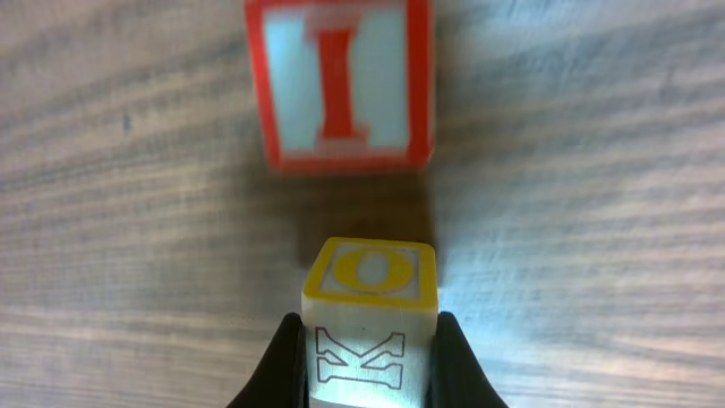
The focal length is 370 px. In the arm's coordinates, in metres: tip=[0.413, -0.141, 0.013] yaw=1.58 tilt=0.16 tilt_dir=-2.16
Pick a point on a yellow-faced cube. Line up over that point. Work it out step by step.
Yellow-faced cube: pixel (368, 292)
Where the gripper would land: (360, 335)
Error right in the image: about 0.003 m
Error up in the image: about 0.021 m
Image right, in the arm's axes = (cos(yaw), sin(yaw)) = (cos(1.58), sin(1.58)) = (-0.009, 1.000)
Image up, in the arm's axes = (-sin(yaw), cos(yaw)) = (-1.000, -0.009)
Move = error right * image right + error up * image up = 0.003 * (-0.009, 1.000) + 0.021 * (-1.000, -0.009) = (-0.021, 0.003) m
Target = tip + move = (0.413, -0.141) + (-0.021, 0.003) = (0.392, -0.138) m
Length of the move = sqrt((-0.021)^2 + 0.003^2) = 0.021 m
Lined up already (within 0.02 m)? 0.021 >= 0.02, so no
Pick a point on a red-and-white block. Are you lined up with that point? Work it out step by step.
Red-and-white block: pixel (341, 51)
Where the gripper would land: (360, 335)
Error right in the image: about 0.000 m
Error up in the image: about 0.068 m
Image right, in the arm's axes = (cos(yaw), sin(yaw)) = (cos(1.58), sin(1.58)) = (-0.009, 1.000)
Image up, in the arm's axes = (-sin(yaw), cos(yaw)) = (-1.000, -0.009)
Move = error right * image right + error up * image up = 0.000 * (-0.009, 1.000) + 0.068 * (-1.000, -0.009) = (-0.068, -0.001) m
Target = tip + move = (0.413, -0.141) + (-0.068, -0.001) = (0.345, -0.142) m
Length of the move = sqrt((-0.068)^2 + (-0.001)^2) = 0.068 m
Lined up (within 0.02 m)? 0.068 >= 0.02, so no
